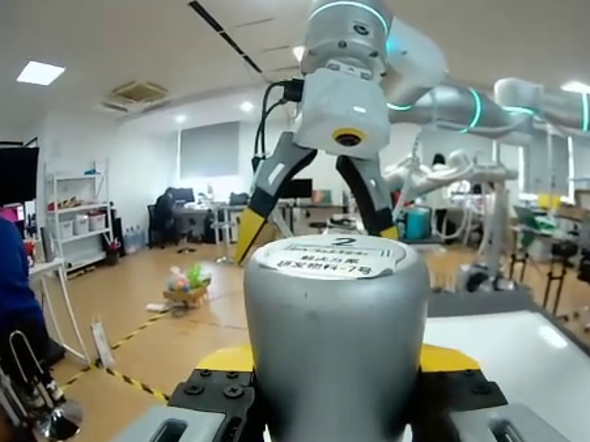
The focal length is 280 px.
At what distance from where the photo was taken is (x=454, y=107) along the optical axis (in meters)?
0.411

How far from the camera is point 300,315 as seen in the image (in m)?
0.058

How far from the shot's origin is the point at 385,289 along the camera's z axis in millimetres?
57

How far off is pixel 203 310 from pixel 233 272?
1139 millimetres

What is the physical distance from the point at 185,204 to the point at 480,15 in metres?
5.487

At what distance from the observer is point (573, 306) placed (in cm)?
149.3

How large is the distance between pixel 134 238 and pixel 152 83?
9.385ft

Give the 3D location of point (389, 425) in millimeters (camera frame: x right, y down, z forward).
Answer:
(25, 61, 62)

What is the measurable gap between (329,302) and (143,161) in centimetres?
575.2

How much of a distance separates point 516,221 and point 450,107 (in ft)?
7.893

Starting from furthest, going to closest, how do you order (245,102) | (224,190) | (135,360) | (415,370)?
(224,190) → (245,102) → (135,360) → (415,370)

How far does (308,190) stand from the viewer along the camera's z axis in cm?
478.3

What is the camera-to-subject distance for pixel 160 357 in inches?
63.11

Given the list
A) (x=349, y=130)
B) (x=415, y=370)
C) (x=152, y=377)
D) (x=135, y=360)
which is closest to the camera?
(x=415, y=370)

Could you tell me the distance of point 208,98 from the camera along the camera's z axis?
157.17 inches

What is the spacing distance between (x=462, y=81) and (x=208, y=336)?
14.336 feet

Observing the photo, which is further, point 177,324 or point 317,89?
point 177,324

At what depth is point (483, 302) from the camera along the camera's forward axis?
0.576 metres

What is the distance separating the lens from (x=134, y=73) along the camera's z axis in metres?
2.740

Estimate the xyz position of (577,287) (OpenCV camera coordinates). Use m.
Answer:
(3.129, 0.755, 1.817)

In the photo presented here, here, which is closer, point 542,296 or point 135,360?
point 135,360

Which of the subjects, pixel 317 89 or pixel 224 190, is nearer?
pixel 317 89

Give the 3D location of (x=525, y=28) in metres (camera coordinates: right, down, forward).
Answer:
(2.021, -1.882, 1.415)
